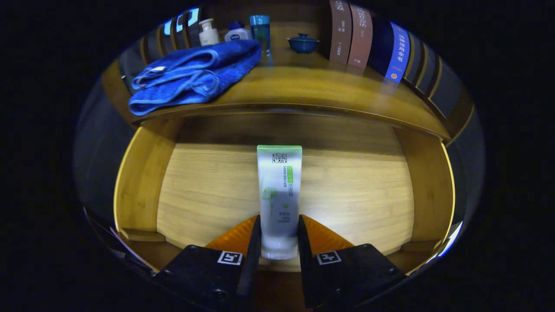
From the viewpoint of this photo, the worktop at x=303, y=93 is 11.8 cm away.
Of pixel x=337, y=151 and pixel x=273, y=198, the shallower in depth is pixel x=273, y=198.
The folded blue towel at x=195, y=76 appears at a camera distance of 9.6 cm.
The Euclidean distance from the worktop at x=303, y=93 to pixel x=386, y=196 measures 21.9 cm.
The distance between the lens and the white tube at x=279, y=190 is 12.2 cm.
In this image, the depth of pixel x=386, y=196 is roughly 18.1 cm.
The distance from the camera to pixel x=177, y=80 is 9.4 cm.
